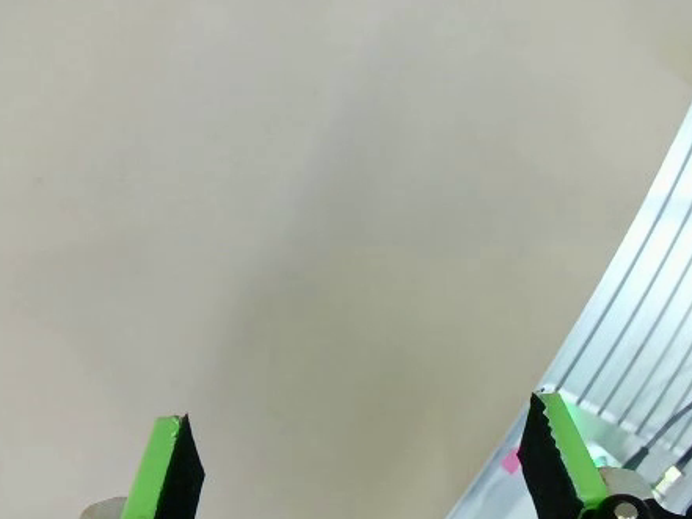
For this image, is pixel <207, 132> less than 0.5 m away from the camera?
Yes
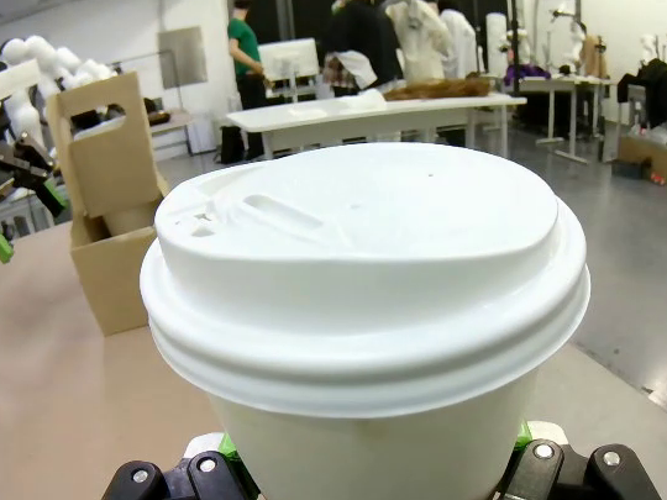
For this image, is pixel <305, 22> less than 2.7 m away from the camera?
No
